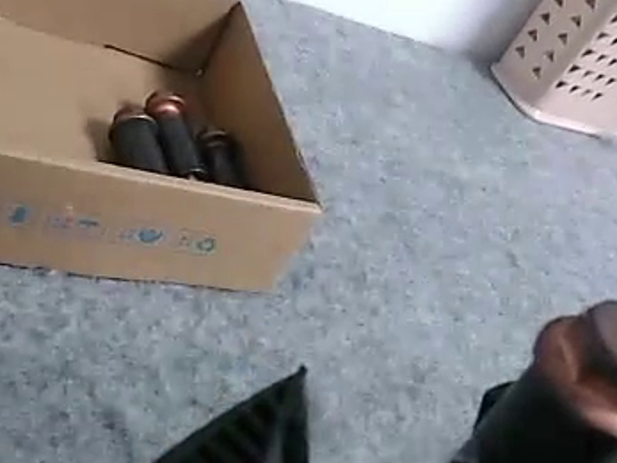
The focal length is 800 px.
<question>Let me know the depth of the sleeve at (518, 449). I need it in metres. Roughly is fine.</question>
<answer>0.11 metres</answer>
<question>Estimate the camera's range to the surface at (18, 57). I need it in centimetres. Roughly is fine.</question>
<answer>36 centimetres</answer>
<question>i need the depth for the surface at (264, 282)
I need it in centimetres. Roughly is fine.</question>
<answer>34 centimetres</answer>
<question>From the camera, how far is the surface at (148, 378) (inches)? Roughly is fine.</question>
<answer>11 inches</answer>
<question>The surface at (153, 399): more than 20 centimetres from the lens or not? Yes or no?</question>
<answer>yes</answer>
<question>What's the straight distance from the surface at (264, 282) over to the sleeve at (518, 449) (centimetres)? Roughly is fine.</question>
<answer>23 centimetres</answer>
